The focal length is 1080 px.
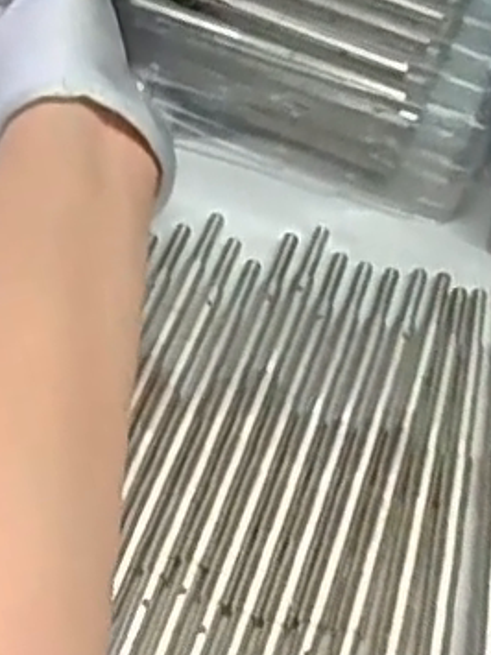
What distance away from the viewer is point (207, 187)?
0.415 m

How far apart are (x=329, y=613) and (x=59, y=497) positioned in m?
0.102

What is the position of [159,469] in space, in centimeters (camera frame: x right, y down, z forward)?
(-2.8, 4.7, 35.1)

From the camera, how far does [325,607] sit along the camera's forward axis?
1.089ft

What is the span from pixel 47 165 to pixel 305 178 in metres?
0.131

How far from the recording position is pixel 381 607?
1.094 feet

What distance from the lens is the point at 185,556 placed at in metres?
0.337

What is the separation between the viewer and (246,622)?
1.077 feet

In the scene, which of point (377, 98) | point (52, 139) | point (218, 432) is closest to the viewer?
point (52, 139)

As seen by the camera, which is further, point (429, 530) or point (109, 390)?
point (429, 530)

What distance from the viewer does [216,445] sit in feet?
1.178

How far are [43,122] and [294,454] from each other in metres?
0.135

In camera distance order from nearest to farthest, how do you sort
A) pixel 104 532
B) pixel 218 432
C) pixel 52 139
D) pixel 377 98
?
1. pixel 104 532
2. pixel 52 139
3. pixel 218 432
4. pixel 377 98

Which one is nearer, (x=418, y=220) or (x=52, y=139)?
(x=52, y=139)

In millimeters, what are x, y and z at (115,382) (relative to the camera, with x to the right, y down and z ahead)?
(-37, 16, 309)

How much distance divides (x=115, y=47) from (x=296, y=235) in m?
0.101

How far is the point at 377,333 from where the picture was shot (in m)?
0.389

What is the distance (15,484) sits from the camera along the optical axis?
269mm

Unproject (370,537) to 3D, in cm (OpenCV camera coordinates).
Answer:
(4.0, 6.7, 34.6)

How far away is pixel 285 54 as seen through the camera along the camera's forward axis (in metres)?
0.405

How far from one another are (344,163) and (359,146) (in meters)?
0.011

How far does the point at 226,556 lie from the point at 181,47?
19.0 cm

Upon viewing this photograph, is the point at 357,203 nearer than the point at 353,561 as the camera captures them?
No
